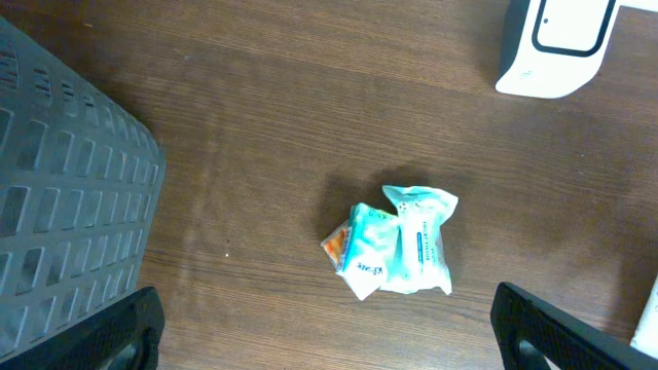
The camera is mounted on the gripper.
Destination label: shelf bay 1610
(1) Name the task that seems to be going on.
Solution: Picking up small packets
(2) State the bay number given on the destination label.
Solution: 1610
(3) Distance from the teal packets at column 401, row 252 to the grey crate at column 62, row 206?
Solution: 286 mm.
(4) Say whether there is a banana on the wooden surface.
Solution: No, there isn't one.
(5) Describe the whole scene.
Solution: A few small, shiny packets, mostly pale teal, lie together on a brown wood-grain surface. A grey slotted plastic basket stands on the left, and a white object with a dark outlined panel is at the top right. Dark gripper tips show at the bottom corners.
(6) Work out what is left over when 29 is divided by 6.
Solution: Dividing 29 by 6 leaves a remainder of 5.
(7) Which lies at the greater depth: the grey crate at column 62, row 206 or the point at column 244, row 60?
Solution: The point at column 244, row 60.
